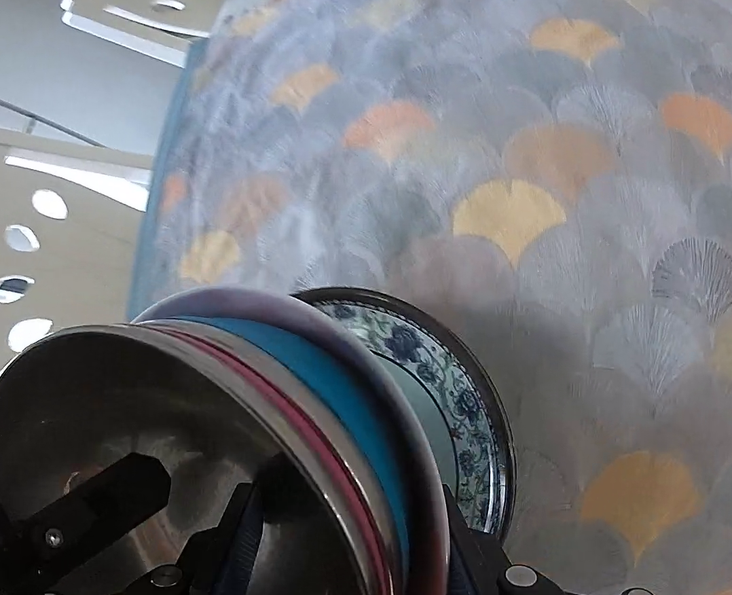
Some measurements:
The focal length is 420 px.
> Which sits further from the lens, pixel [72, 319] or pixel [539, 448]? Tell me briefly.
pixel [72, 319]
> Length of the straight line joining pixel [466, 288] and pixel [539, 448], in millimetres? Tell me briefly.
Just about 82 millimetres.
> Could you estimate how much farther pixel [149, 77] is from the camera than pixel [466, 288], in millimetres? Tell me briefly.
Pixel [149, 77] sits 752 millimetres further back.
